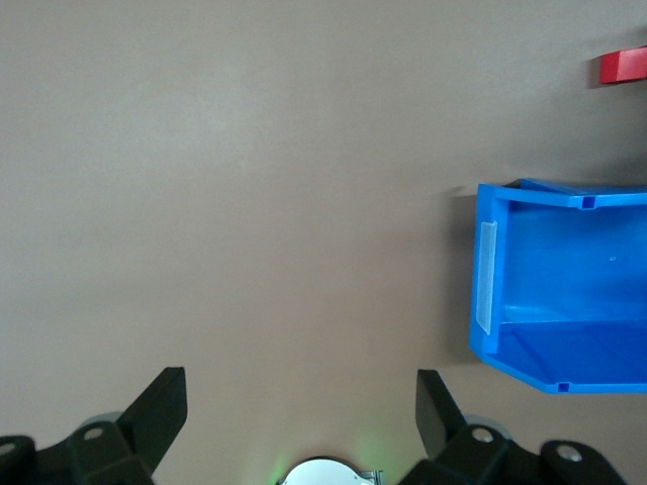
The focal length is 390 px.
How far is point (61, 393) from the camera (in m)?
0.666
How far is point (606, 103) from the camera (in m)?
0.490
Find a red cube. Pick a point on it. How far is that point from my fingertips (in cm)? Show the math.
Where the fingertips would meet: pixel (301, 394), depth ~ 16.4 cm
Red cube: pixel (622, 67), depth ~ 45.1 cm
Ahead = object depth - fingertip depth = 45.1 - 16.4 = 28.7 cm
Right of the fingertips ~ 35.3 cm
Down from the fingertips ~ -27.1 cm
Total distance = sqrt(ahead**2 + right**2 + down**2) = sqrt(28.7**2 + 35.3**2 + (-27.1)**2) = 53.0 cm
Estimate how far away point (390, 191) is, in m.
0.537
